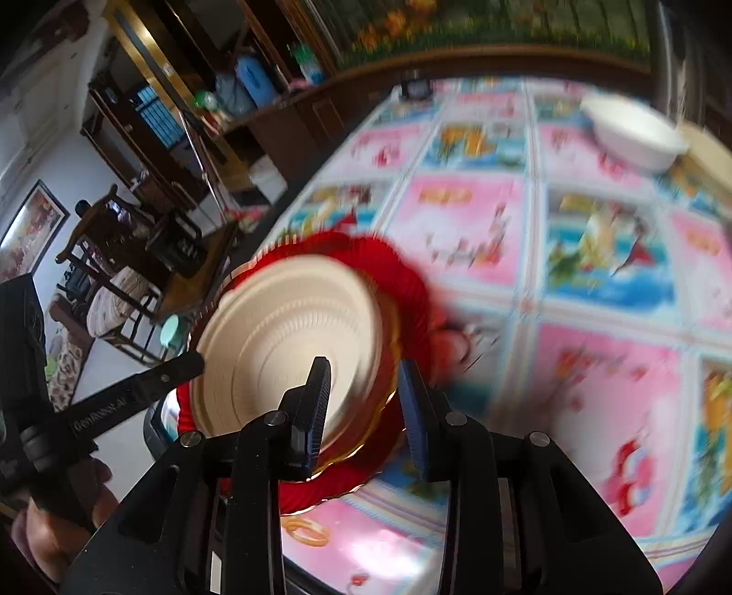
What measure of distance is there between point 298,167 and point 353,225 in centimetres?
144.9

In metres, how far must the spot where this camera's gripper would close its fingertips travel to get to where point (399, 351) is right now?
0.02

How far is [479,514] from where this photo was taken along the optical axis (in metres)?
0.04

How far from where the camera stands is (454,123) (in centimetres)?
32.3

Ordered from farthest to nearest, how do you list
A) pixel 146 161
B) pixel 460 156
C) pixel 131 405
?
pixel 146 161 > pixel 460 156 > pixel 131 405

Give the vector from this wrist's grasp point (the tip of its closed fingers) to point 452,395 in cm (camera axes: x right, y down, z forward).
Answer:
(5.0, 1.9, 2.1)

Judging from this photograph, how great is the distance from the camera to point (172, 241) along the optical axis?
32.37 inches

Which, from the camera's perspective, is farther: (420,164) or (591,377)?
(420,164)

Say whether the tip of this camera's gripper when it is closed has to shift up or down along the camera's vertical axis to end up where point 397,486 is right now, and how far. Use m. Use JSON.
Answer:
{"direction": "down", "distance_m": 0.067}

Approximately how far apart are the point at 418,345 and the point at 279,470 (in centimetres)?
10.4

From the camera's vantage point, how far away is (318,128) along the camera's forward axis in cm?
122.8

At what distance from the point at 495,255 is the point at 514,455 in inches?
6.17

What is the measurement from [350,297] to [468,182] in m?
0.18

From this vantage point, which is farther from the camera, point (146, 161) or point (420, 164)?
point (146, 161)

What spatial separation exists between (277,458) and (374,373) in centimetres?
6.9

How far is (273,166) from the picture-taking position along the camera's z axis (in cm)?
161.2

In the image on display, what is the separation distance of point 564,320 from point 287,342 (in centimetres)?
18.9

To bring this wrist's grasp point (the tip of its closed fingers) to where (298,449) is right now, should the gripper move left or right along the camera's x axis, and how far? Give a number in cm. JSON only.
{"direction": "left", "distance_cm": 1.9}

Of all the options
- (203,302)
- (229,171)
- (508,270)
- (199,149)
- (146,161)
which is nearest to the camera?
(508,270)

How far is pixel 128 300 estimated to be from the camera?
80.8cm

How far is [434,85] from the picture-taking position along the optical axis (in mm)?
449

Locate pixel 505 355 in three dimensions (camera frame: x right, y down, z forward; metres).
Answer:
(0.084, 0.033, 0.150)

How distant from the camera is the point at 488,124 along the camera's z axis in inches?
11.55

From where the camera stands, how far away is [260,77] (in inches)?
42.43

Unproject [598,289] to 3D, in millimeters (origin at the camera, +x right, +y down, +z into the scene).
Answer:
(159, -6, 141)

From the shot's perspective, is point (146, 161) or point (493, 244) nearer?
point (493, 244)

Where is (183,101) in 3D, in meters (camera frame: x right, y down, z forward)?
(-1.233, -1.355, 1.277)
